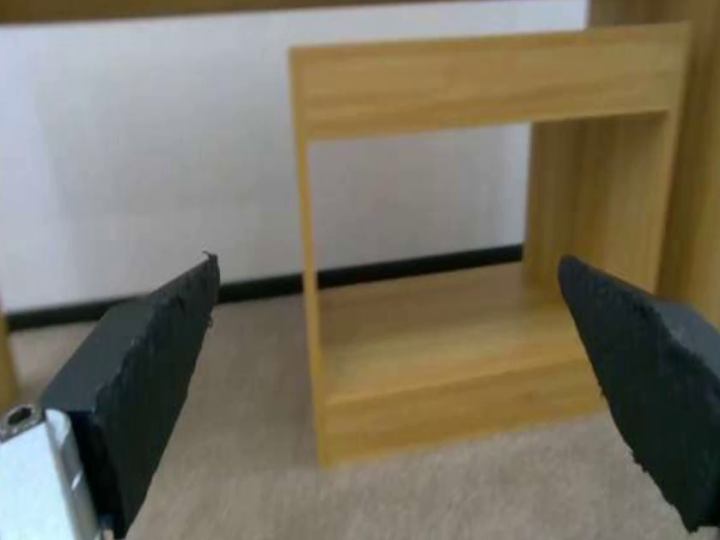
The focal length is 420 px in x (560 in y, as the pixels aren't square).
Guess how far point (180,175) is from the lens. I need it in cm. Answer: 111.4
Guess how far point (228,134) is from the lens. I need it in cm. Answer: 110.4
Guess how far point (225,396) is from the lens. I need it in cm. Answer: 84.0
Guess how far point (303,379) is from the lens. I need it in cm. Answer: 87.1
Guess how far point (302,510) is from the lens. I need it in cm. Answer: 59.5
